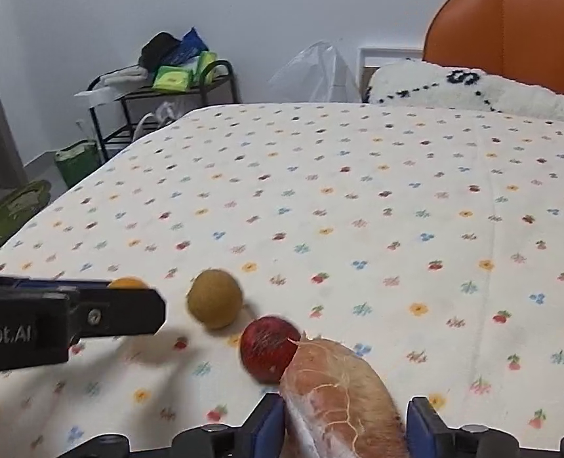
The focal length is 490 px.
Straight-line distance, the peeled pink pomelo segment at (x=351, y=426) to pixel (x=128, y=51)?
2170 millimeters

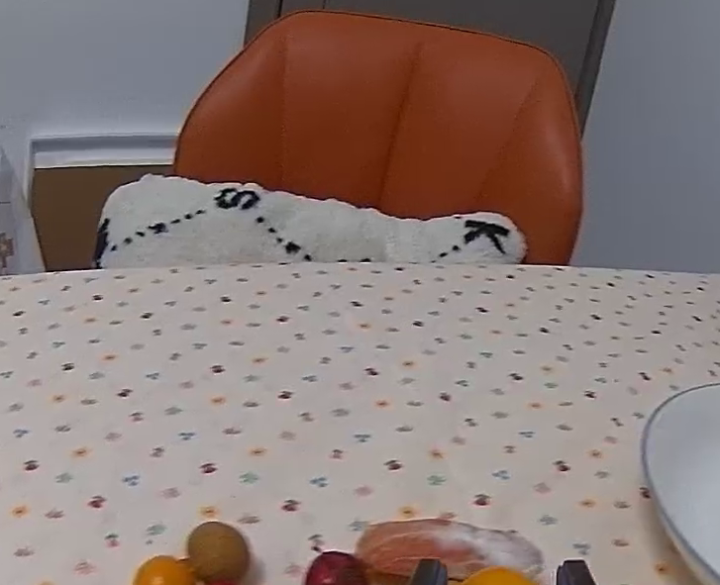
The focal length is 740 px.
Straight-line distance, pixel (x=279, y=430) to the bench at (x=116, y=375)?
105 millimeters

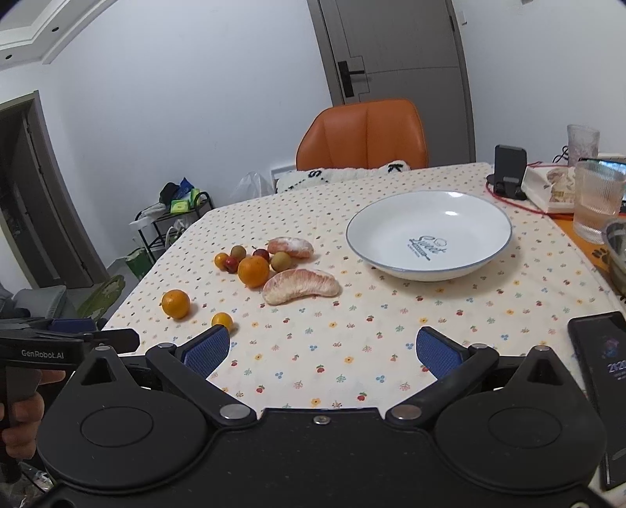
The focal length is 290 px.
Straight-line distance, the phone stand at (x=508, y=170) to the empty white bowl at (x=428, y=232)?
235 millimeters

